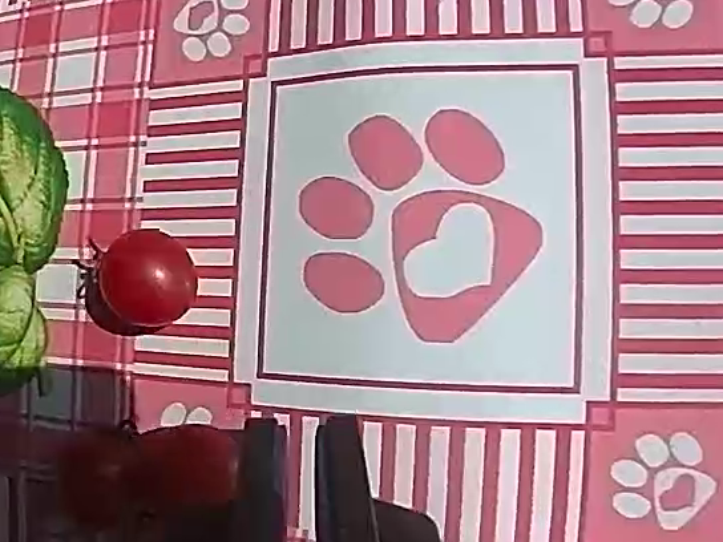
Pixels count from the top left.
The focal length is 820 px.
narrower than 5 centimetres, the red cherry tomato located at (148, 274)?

yes

